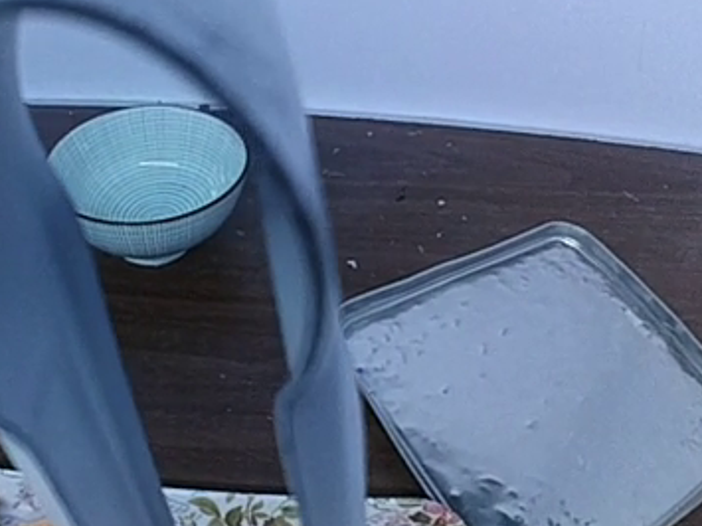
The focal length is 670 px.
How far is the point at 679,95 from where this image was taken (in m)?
0.53

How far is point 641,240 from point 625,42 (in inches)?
6.78

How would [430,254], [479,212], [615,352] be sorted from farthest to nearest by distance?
[479,212] > [430,254] > [615,352]

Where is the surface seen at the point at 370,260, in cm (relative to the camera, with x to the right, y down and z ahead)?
(1.1, -0.2, 39.1)

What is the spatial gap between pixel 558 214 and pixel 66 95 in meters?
0.40

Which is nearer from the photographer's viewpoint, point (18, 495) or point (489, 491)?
point (18, 495)

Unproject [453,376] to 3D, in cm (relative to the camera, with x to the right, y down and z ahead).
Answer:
(5.2, 5.6, 33.0)

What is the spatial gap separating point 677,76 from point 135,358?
47.8cm

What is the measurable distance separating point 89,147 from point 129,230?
90 millimetres

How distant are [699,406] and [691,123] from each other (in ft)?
1.03

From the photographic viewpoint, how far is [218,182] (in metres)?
0.37

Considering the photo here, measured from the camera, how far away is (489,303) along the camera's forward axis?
368mm

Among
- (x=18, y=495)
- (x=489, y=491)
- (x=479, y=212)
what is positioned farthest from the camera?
(x=479, y=212)

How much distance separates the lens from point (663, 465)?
0.989ft

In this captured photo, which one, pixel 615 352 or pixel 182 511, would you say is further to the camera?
pixel 615 352

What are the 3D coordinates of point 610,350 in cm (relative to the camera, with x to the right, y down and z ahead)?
(14.4, 4.9, 35.3)

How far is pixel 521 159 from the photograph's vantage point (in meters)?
0.49

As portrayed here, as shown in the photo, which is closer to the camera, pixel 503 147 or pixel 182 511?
pixel 182 511

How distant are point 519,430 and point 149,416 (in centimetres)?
17.5

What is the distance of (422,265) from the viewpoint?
0.39 metres

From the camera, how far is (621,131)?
0.55 m

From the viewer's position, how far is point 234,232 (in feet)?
1.30

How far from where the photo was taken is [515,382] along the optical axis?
1.086 ft
